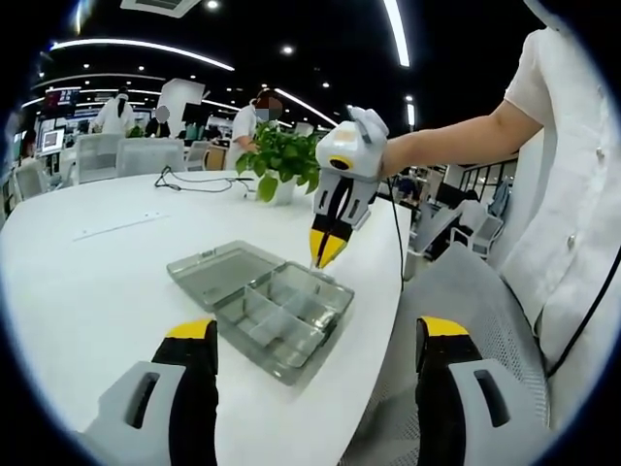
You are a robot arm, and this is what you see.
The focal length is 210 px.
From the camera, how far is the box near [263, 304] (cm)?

approximately 22.3 cm

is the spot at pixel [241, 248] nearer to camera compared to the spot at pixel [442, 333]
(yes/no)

no

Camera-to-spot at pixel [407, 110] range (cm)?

approximately 389.4 cm

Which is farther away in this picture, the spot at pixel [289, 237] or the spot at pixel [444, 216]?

the spot at pixel [444, 216]

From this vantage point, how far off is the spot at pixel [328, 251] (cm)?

approximately 25.5 cm

